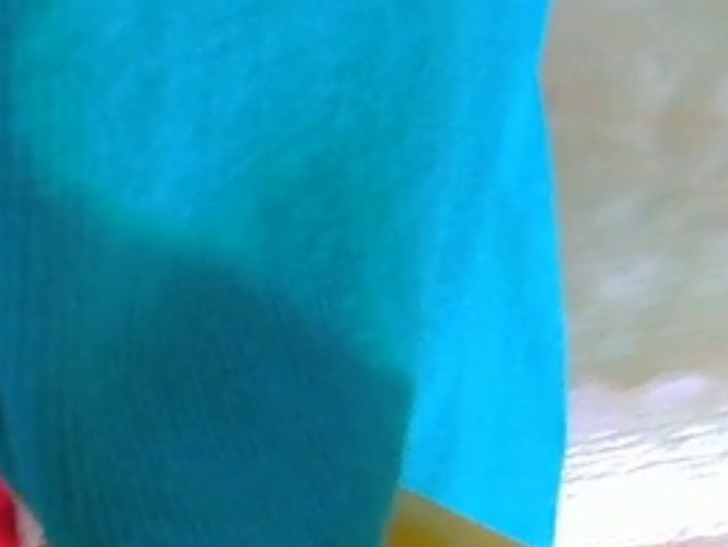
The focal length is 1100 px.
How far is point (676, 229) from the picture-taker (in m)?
0.283

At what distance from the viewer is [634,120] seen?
27.8cm

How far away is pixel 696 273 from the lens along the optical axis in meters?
0.285

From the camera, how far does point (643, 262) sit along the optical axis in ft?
0.937

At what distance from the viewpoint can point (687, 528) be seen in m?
0.301

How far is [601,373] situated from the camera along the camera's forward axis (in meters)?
0.293
